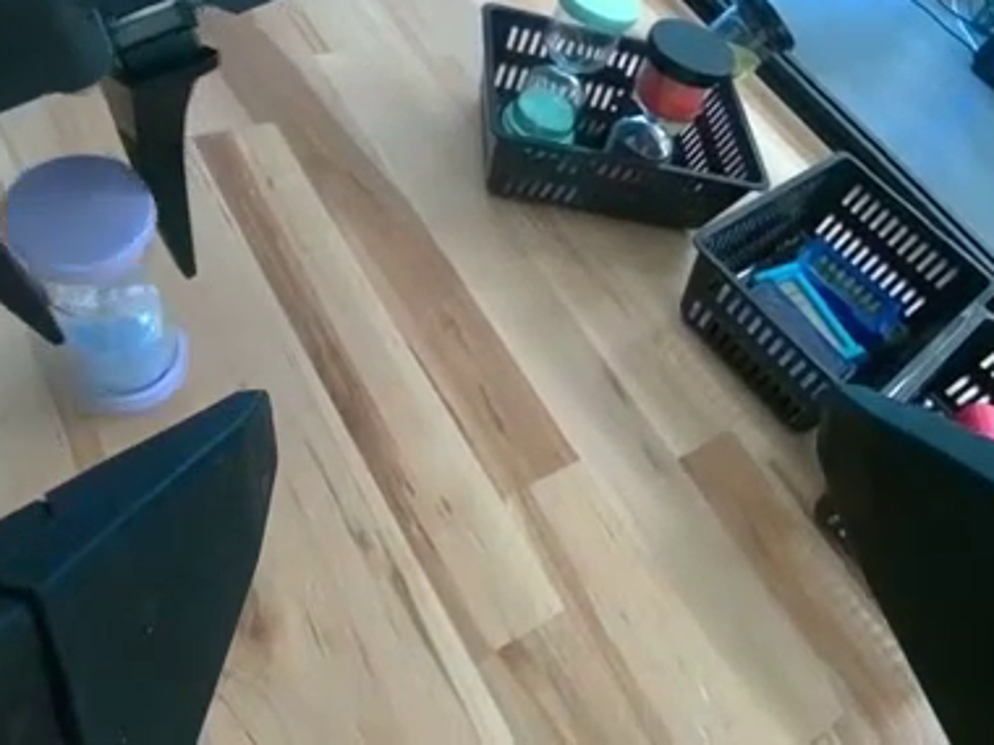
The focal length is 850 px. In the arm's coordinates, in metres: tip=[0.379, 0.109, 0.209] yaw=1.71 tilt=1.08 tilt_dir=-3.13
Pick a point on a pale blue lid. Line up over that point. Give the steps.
Pale blue lid: at (79, 215)
Going straight down, the gripper lands: below the picture
Offset right in the picture ≈ -0.109 m
Offset up in the picture ≈ 0.121 m
Picture right, in the arm's axes = (cos(yaw), sin(yaw)) = (cos(1.71), sin(1.71)) = (-0.139, 0.990)
Picture up, in the arm's axes = (-sin(yaw), cos(yaw)) = (-0.990, -0.139)
Move = offset right × picture right + offset up × picture up = -0.109 × (-0.139, 0.990) + 0.121 × (-0.990, -0.139) = (-0.105, -0.125) m
New position = tip + move = (0.379, 0.109) + (-0.105, -0.125) = (0.274, -0.016) m
Distance to move = √((-0.105)² + (-0.125)²) = 0.163 m
Already lined up (within 0.02 m)? 0.163 ≥ 0.02, so no
